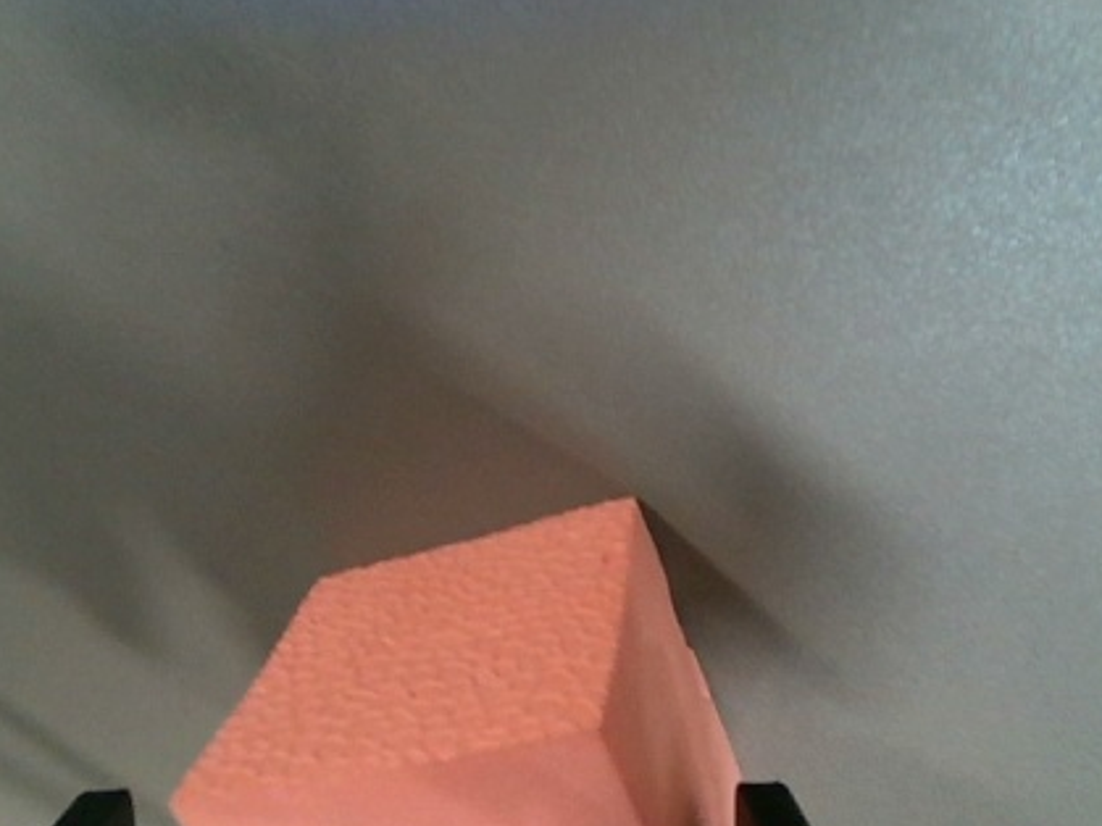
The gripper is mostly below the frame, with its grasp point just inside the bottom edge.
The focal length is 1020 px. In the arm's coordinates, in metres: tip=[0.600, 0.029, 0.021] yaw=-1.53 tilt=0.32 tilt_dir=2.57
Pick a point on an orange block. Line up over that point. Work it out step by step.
Orange block: pixel (461, 803)
Going straight down, the gripper lands at: (439, 811)
Error right in the picture ~ 0.011 m
Error up in the picture ~ 0.033 m
Picture right, in the arm's axes = (cos(yaw), sin(yaw)) = (cos(-1.53), sin(-1.53)) = (0.041, -0.999)
Picture up, in the arm's axes = (-sin(yaw), cos(yaw)) = (0.999, 0.041)
Move = error right * picture right + error up * picture up = 0.011 * (0.041, -0.999) + 0.033 * (0.999, 0.041) = (0.033, -0.010) m
Goal = tip + move = (0.600, 0.029) + (0.033, -0.010) = (0.633, 0.019) m
Length of the move = sqrt(0.033**2 + (-0.010)**2) = 0.034 m
Lined up to begin with (within 0.02 m)? 0.034 >= 0.02, so no
